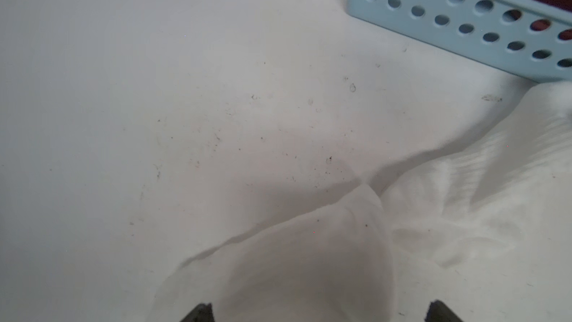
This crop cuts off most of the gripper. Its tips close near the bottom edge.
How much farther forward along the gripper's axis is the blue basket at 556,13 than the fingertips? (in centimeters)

Roughly 7.2 centimeters.

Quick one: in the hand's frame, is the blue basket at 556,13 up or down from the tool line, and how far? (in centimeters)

10.0 centimeters up.

